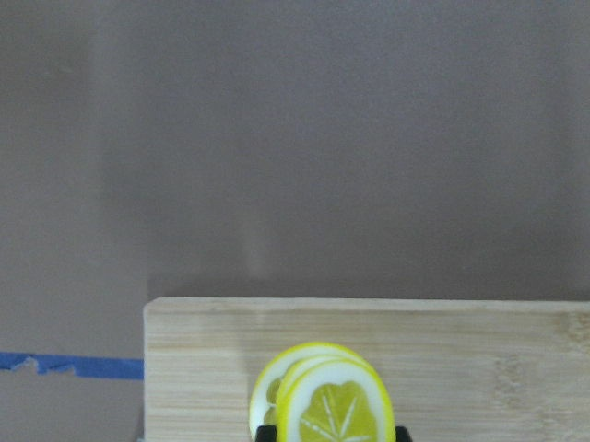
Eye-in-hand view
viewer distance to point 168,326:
19 centimeters.
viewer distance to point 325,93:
20 centimeters.
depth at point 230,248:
20 centimeters.
